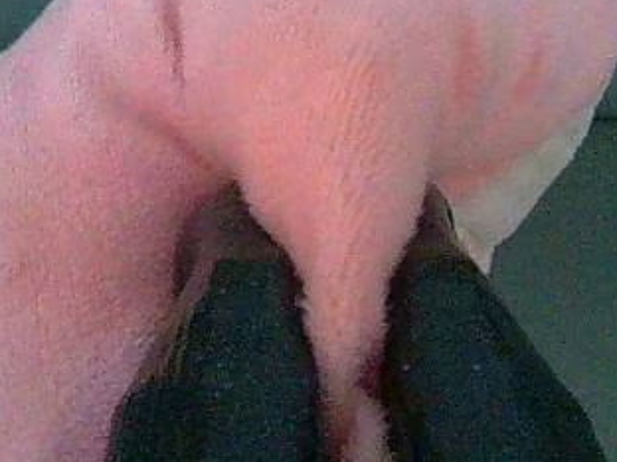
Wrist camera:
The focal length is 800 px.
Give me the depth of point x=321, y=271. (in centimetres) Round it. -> 7 centimetres.
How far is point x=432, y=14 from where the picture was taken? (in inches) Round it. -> 3 inches.
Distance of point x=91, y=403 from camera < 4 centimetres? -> No.
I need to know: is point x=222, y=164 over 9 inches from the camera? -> No.
